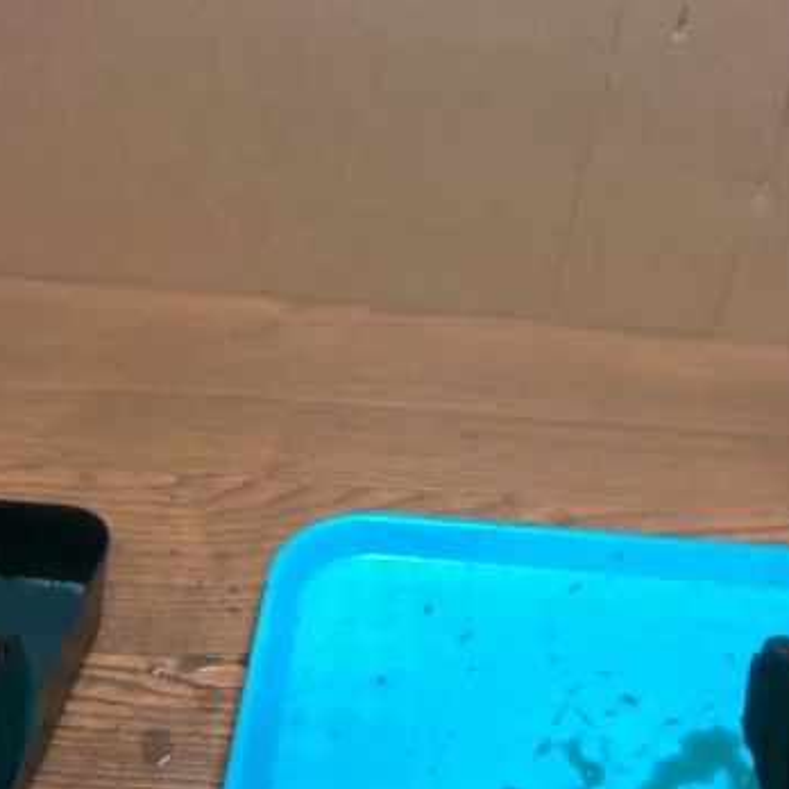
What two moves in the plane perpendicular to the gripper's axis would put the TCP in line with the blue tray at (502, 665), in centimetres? right: 4.6; down: 15.5
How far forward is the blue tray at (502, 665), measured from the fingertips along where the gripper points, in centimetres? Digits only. 15.5
